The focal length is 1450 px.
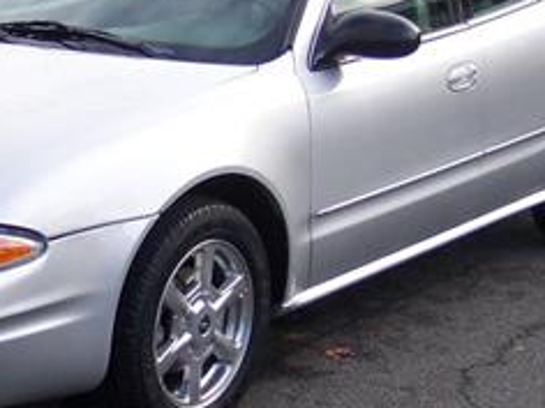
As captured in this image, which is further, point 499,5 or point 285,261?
point 499,5

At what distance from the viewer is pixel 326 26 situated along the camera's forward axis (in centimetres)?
446

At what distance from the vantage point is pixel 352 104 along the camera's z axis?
4.48m

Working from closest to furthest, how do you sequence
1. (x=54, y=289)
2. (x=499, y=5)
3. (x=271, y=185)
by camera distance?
1. (x=54, y=289)
2. (x=271, y=185)
3. (x=499, y=5)

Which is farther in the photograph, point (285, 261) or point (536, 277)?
point (536, 277)

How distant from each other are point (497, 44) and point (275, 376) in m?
1.52

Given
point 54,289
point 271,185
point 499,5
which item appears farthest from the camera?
point 499,5

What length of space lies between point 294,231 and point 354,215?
317 mm

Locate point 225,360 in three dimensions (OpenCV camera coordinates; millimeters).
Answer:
(-135, 446, 4146)

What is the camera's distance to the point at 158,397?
3855 millimetres

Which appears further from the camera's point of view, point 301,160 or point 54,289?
point 301,160

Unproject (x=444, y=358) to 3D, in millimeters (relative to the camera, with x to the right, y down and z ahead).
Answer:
(560, 504, 4781)

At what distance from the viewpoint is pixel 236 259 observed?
13.4 feet

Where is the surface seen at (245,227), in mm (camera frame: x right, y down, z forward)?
(-75, 64, 4070)

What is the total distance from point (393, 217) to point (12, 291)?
1.65 meters

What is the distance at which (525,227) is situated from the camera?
21.0 ft

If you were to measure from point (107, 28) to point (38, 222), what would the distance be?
1.22 meters

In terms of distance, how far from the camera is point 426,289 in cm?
548

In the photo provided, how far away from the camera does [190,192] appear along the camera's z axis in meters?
3.91

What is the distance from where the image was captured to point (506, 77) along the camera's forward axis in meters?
5.27

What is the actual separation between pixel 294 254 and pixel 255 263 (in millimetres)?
204

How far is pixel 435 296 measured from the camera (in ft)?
17.7

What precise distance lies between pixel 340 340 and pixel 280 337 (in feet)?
0.66
